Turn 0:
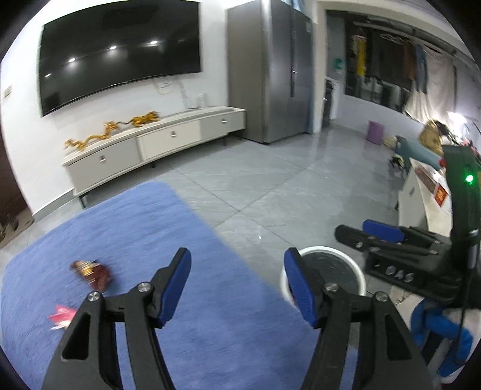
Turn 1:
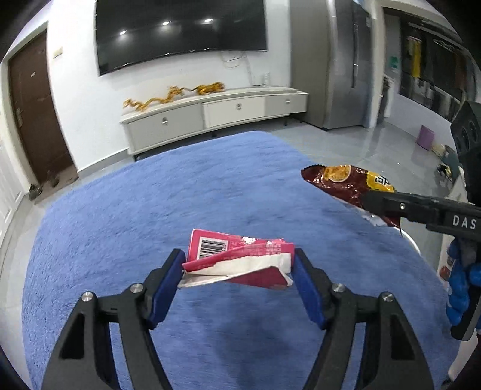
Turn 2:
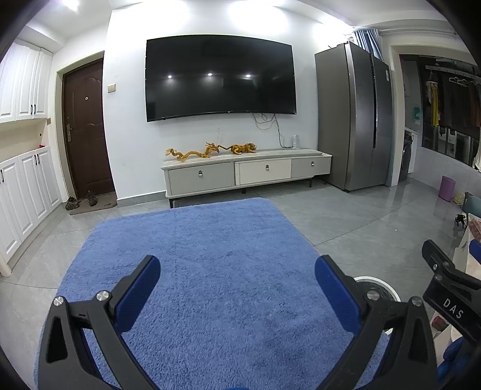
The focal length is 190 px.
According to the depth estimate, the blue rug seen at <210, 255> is 36.8 centimeters from the camera.
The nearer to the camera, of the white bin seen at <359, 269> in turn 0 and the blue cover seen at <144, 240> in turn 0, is the blue cover.
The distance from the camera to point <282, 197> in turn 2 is 178.9 centimeters.
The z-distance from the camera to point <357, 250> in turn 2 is 98.1 centimeters.
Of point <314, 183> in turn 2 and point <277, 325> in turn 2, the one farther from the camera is point <314, 183> in turn 2.
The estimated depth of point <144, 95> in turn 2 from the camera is 138.4 centimeters.
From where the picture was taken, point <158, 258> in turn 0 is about 24.8 centimeters away.
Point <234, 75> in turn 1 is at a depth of 150.2 centimeters.
